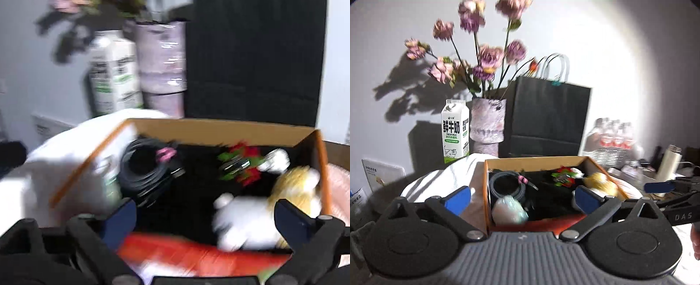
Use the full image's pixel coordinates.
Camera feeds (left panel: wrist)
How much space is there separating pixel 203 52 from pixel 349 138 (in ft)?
1.193

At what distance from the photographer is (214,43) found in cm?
46.3

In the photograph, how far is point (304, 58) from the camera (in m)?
0.378

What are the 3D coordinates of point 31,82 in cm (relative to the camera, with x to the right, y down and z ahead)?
(-68.0, -27.4, 111.6)

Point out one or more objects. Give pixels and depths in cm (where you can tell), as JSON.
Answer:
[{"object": "coiled black cable", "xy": [151, 167]}, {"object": "orange-edged cardboard box", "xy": [321, 167], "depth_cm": 29.1}]

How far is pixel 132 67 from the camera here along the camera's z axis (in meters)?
0.583

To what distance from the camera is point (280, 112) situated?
44.6cm

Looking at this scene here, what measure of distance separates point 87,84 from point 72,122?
0.788 ft

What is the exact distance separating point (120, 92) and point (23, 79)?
2.892 feet

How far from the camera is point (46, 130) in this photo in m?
1.219

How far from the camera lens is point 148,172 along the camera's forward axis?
0.405m

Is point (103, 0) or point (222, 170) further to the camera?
point (103, 0)

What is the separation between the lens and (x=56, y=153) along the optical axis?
45.5 centimetres

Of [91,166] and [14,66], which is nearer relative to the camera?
[91,166]

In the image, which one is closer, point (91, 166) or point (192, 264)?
point (192, 264)

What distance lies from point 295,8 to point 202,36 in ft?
0.583

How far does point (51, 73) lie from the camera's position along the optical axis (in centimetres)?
98.9

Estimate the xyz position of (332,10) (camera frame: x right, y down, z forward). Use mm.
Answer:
(289, -249, 397)
